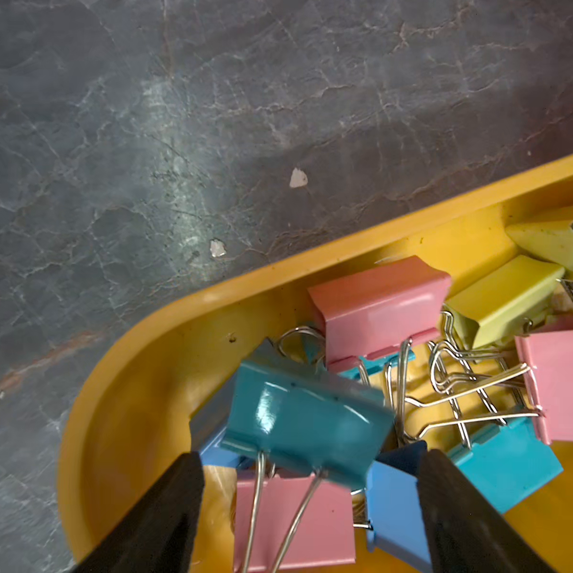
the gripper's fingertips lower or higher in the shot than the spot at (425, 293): lower
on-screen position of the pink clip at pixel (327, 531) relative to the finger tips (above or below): below
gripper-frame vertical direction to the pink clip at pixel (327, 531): down
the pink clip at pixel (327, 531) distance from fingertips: 5 cm
